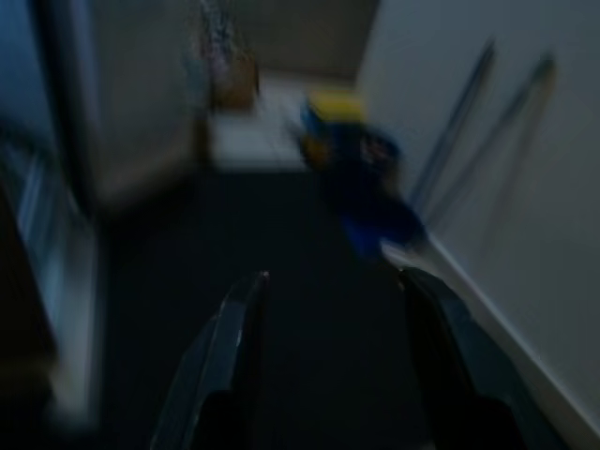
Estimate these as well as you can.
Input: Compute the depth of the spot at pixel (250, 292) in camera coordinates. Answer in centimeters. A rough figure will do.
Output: It's about 9 cm away.
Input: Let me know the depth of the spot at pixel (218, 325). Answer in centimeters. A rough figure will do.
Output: It's 8 cm away.
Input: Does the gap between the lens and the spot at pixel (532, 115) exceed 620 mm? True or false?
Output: True.
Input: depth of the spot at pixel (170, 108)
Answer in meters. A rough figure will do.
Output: 1.12 m, roughly.
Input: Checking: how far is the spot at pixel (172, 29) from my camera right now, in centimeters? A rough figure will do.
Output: It's roughly 101 cm from the lens.
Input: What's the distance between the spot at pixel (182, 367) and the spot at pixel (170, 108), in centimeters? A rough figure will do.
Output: 117 cm or so.
